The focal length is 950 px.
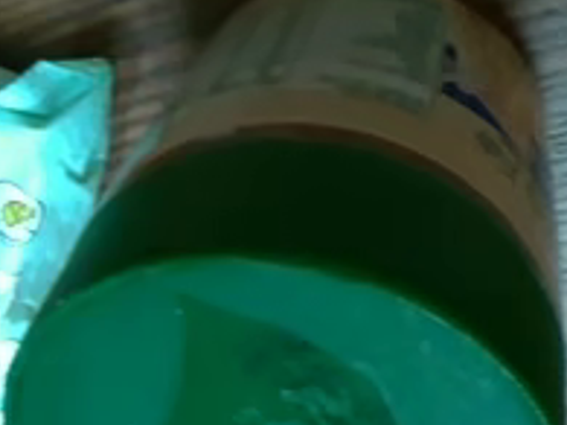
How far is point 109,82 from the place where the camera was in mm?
170

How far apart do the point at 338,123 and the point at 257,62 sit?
0.023 metres

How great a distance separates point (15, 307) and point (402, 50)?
9.8 centimetres

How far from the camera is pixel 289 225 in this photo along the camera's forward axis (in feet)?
0.316

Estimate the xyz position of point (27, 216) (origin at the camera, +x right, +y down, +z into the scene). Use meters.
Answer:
(-0.045, 0.000, 0.174)

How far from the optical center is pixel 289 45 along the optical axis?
0.130m

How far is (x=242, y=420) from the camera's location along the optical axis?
0.107 metres

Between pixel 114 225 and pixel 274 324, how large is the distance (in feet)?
0.073

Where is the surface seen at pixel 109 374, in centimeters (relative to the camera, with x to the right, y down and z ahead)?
(-1.9, 1.7, 10.7)

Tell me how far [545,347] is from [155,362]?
42 millimetres

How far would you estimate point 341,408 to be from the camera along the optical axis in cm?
10.3

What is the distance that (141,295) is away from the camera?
99 mm

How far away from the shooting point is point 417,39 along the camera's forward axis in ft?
0.434

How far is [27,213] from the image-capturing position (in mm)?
174

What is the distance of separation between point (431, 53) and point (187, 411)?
0.058 m

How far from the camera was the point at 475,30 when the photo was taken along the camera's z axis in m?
0.147

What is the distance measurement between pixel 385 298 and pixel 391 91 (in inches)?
1.35

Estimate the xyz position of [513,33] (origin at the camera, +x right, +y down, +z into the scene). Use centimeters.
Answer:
(4.0, -3.1, 16.1)
